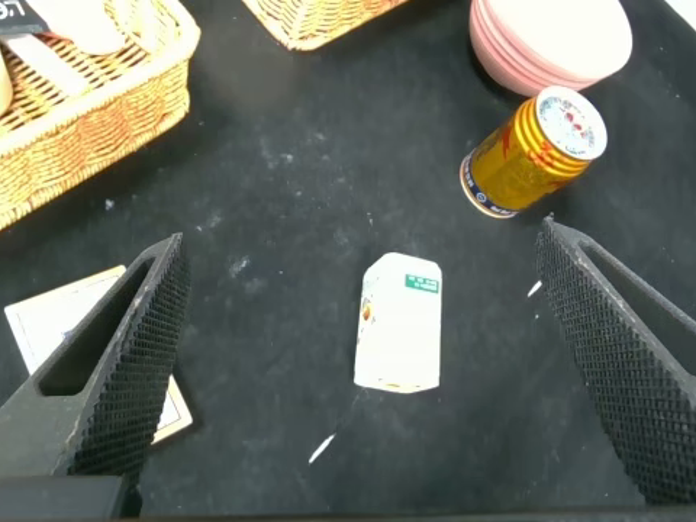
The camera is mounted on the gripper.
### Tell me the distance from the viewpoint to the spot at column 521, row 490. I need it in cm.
31.5

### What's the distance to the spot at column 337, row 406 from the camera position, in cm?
29.3

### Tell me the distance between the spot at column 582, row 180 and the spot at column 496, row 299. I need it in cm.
17.0

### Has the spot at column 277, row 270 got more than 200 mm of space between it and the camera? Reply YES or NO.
YES

